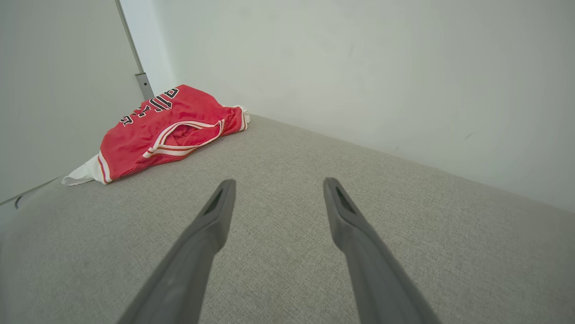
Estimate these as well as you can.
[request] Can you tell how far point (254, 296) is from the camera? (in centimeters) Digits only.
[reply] 17.7
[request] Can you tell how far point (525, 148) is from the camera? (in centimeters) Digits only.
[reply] 36.9
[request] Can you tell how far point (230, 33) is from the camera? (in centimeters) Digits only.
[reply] 66.0
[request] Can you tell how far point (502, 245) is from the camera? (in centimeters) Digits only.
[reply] 19.1
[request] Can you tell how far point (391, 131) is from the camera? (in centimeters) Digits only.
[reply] 50.4
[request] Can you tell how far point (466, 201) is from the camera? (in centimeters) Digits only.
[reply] 24.2
